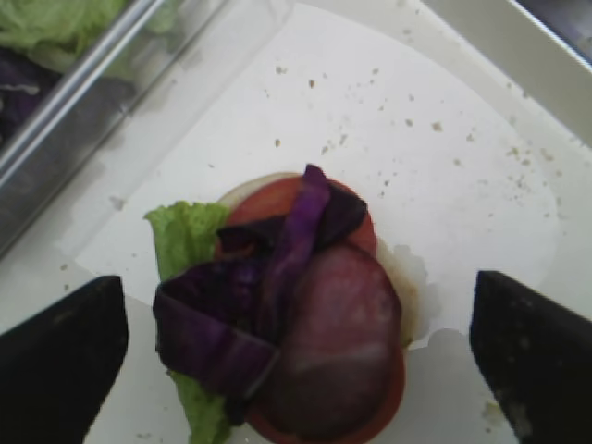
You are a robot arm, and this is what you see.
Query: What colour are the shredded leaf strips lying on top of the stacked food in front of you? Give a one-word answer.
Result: Purple
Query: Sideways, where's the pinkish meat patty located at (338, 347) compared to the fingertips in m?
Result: Right by 0.012 m
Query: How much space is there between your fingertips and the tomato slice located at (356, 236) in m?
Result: Approximately 0.041 m
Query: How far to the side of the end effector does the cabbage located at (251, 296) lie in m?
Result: Left by 0.015 m
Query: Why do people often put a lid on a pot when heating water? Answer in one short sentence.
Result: A lid traps heat, so the water boils faster.
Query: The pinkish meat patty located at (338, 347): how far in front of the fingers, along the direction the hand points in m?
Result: Approximately 0.012 m
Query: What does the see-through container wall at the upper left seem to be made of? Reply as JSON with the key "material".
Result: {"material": "clear plastic"}
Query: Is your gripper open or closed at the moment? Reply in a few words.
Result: It is open.
